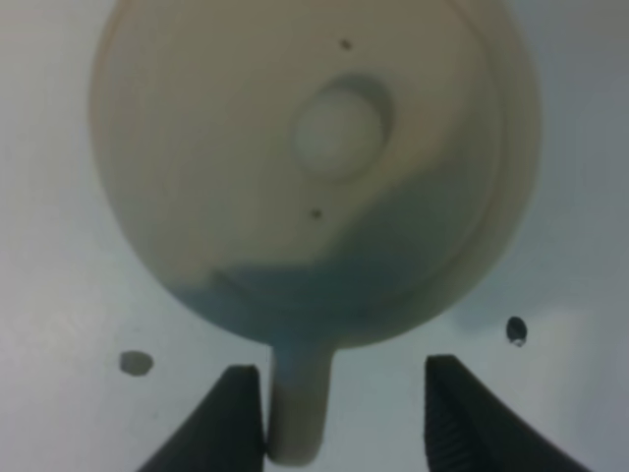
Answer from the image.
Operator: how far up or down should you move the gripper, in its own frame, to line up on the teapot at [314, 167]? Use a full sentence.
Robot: Aligning the fingers with the teapot at [314, 167], as seen in the wrist camera, takes a vertical move of 0.030 metres up.
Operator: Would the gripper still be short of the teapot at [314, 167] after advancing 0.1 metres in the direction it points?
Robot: No.
